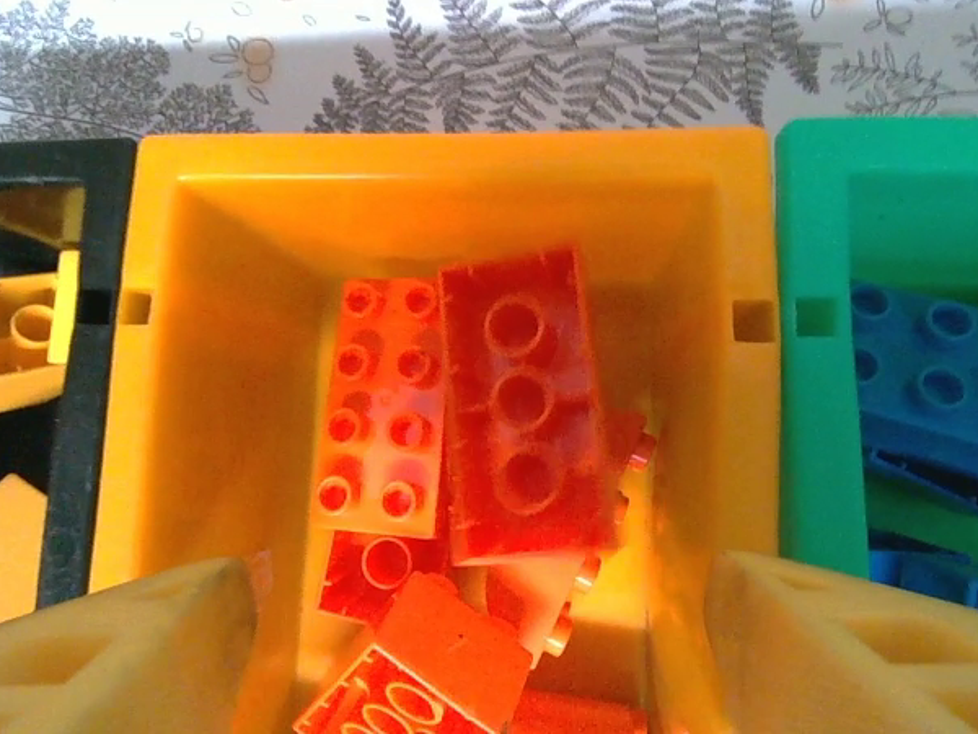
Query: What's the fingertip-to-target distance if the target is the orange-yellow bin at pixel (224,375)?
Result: around 8 centimetres
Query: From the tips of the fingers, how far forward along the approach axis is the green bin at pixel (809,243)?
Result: around 3 centimetres
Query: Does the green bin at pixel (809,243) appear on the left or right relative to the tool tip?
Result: right
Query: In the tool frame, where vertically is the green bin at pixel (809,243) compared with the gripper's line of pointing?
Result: 4 centimetres up
